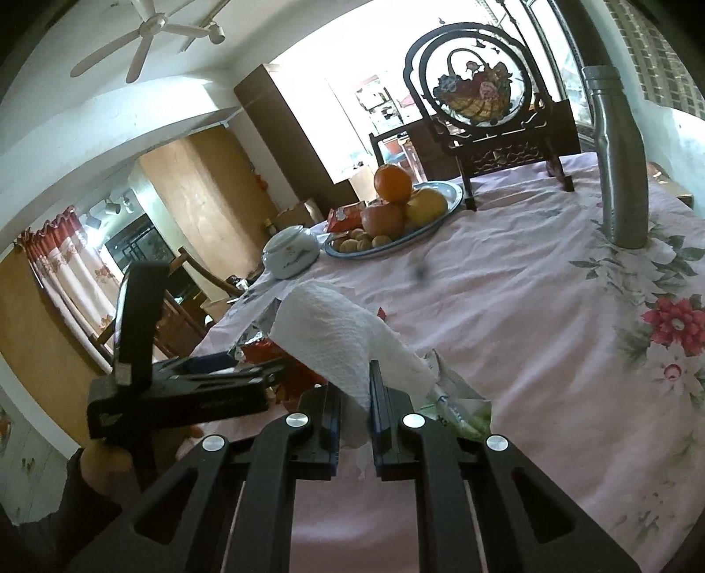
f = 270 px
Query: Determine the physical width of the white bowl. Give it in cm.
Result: Approx. 13.5 centimeters.
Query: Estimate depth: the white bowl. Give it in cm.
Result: Approx. 57.0 centimeters.
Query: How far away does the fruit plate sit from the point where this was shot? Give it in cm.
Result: Approx. 51.1 centimeters.
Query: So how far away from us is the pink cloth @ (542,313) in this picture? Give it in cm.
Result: Approx. 21.1 centimeters.
